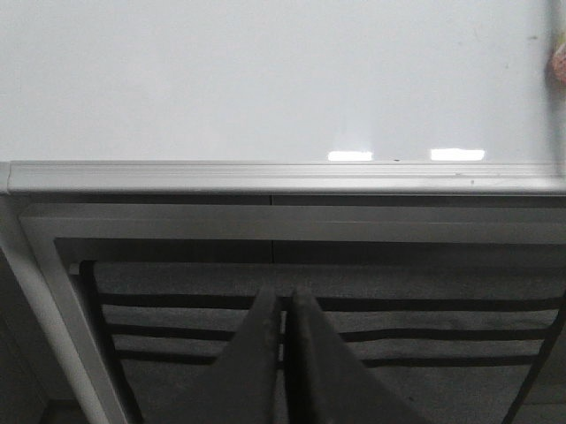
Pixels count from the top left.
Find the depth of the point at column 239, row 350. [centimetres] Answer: 8 cm
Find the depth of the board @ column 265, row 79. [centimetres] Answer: 27 cm
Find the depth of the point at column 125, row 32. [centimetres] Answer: 27 cm
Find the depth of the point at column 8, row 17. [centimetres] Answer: 27 cm
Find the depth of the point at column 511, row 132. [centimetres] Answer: 26 cm
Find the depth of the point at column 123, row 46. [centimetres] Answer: 27 cm
